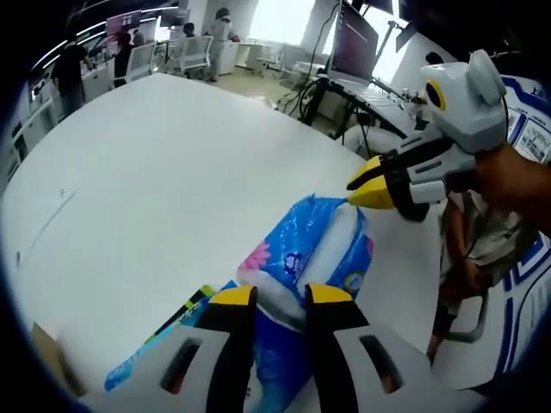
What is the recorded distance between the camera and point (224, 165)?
245mm

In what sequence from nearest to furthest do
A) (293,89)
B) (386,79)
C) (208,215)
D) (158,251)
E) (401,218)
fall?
1. (158,251)
2. (208,215)
3. (401,218)
4. (293,89)
5. (386,79)

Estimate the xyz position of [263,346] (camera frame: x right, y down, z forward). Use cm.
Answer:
(-1.4, 10.2, 10.2)

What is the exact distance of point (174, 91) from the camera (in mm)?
388

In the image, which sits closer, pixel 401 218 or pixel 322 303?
pixel 322 303

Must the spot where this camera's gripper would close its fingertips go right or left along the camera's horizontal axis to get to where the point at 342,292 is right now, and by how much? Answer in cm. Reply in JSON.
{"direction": "right", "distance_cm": 3.8}

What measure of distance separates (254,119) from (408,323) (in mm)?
448

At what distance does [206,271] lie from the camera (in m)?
0.155

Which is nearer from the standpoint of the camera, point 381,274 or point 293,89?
point 381,274

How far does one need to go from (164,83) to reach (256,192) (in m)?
0.604

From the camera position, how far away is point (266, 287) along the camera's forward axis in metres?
0.122

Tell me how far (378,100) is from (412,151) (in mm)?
385

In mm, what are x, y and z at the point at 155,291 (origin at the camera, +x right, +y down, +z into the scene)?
(-120, 82, 126)

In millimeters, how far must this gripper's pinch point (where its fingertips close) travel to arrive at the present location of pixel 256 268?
17

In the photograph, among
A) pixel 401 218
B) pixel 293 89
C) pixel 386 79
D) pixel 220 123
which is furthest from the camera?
pixel 386 79

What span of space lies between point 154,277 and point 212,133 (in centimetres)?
24.8

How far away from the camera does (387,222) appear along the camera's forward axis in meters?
0.258

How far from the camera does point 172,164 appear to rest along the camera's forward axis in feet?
0.733

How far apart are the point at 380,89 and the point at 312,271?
155.7 cm

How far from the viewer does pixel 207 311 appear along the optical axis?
0.241 feet

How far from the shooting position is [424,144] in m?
0.132

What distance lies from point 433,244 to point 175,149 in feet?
1.622

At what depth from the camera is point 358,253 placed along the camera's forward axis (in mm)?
137

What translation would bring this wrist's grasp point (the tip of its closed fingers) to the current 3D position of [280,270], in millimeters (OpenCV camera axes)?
(1, -3, 2)

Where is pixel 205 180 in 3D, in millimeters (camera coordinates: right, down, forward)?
(-100, -32, 221)

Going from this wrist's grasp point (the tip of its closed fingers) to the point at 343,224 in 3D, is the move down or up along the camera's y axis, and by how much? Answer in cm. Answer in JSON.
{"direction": "up", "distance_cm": 3.3}
